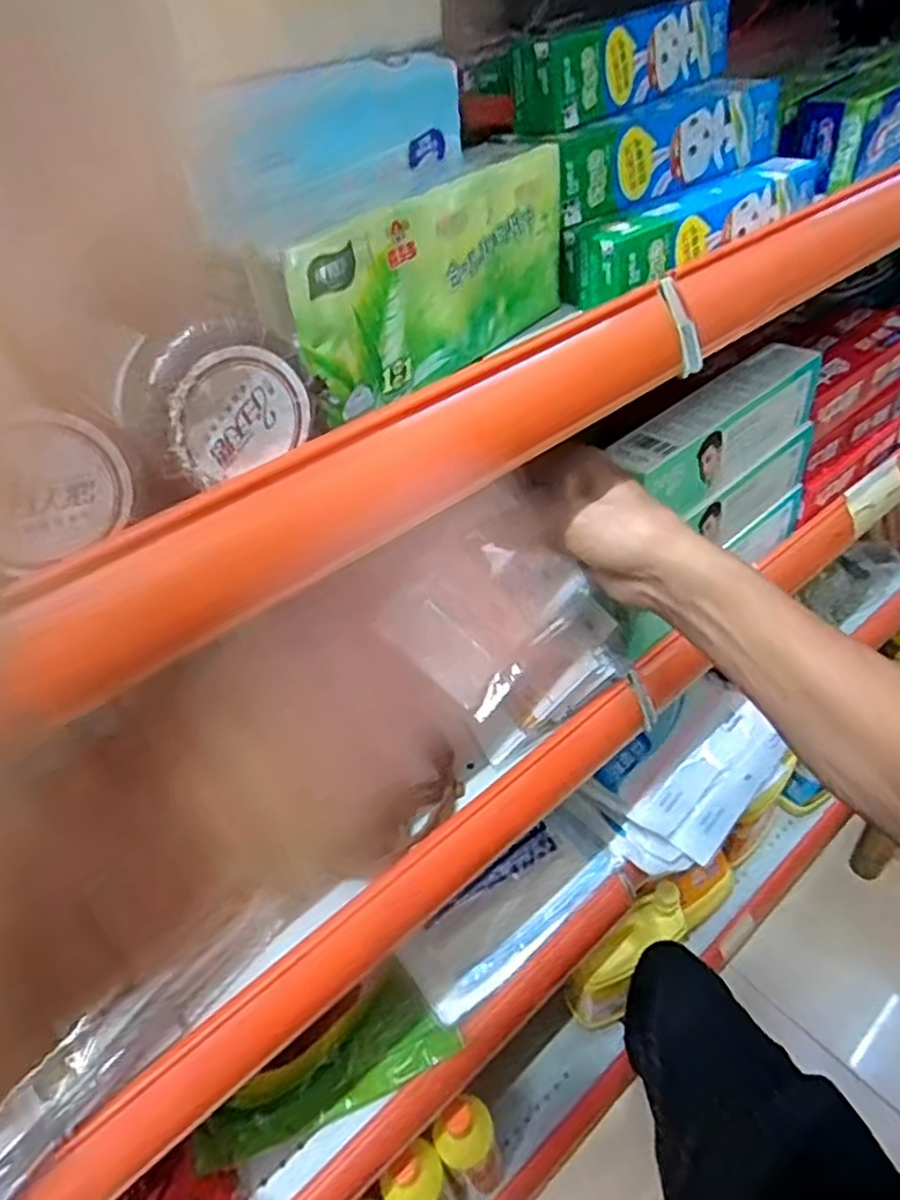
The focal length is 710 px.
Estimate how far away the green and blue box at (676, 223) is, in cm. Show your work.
Endpoints: (560, 277), (823, 173)
Physical span ≈ 14.3 cm
Span in pixels = √((823 − 560)² + (277 − 173)²) = 283 px
Distance = focal length × physical span ÷ span in pixels = 710 × 14.3 ÷ 283 = 35.9 cm
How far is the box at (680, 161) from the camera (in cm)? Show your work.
Endpoints: (560, 188), (778, 107)
Physical span ≈ 11.8 cm
Span in pixels = √((778 − 560)² + (188 − 107)²) = 233 px
Distance = focal length × physical span ÷ span in pixels = 710 × 11.8 ÷ 233 = 36.0 cm
